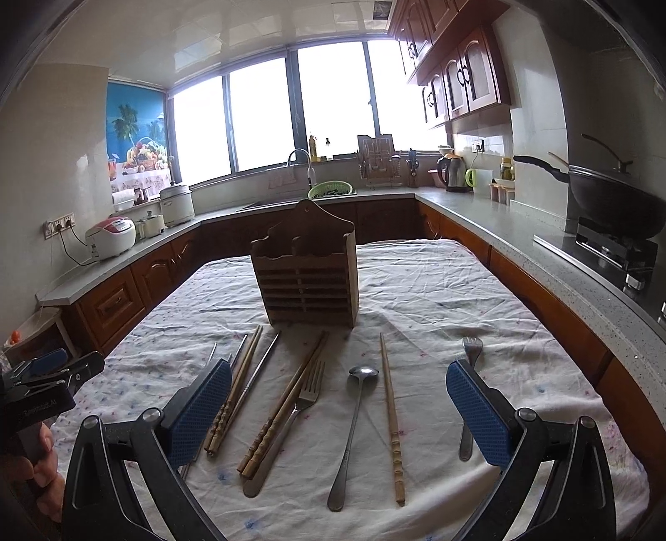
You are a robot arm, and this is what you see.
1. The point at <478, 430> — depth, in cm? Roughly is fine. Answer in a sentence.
The z-distance from the camera to the point at <478, 430> is 7 centimeters.
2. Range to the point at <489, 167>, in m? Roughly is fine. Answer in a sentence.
The point at <489, 167> has a depth from the camera of 1.33 meters.
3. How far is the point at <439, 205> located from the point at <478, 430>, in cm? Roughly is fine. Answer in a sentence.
The 3D distance between the point at <439, 205> and the point at <478, 430> comes to 105 centimeters.
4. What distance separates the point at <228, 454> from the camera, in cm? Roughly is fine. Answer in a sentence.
Relative to the camera, the point at <228, 454> sits at a depth of 19 centimeters.
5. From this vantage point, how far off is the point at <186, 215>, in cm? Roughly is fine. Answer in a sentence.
The distance from the camera to the point at <186, 215> is 162 centimeters.
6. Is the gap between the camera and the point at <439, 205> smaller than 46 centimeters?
No
